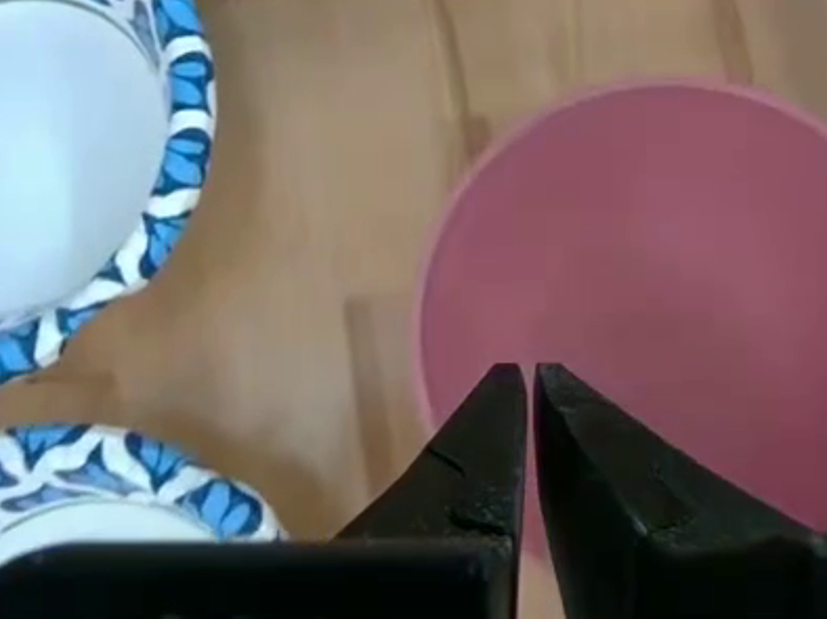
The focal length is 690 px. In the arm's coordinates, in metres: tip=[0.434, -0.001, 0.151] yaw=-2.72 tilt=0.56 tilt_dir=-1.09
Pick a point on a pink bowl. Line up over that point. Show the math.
Pink bowl: at (689, 309)
Going straight down, the gripper lands at: (521, 418)
Error right in the picture ≈ 0.061 m
Error up in the picture ≈ 0.039 m
Picture right, in the arm's axes = (cos(yaw), sin(yaw)) = (cos(-2.72), sin(-2.72)) = (-0.912, -0.409)
Picture up, in the arm's axes = (-sin(yaw), cos(yaw)) = (0.409, -0.912)
Move = error right · picture right + error up · picture up = 0.061 · (-0.912, -0.409) + 0.039 · (0.409, -0.912) = (-0.040, -0.061) m
New position = tip + move = (0.434, -0.001) + (-0.040, -0.061) = (0.394, -0.062) m
Length of the move = √((-0.040)² + (-0.061)²) = 0.073 m
Lined up to begin with (within 0.02 m)? 0.073 ≥ 0.02, so no
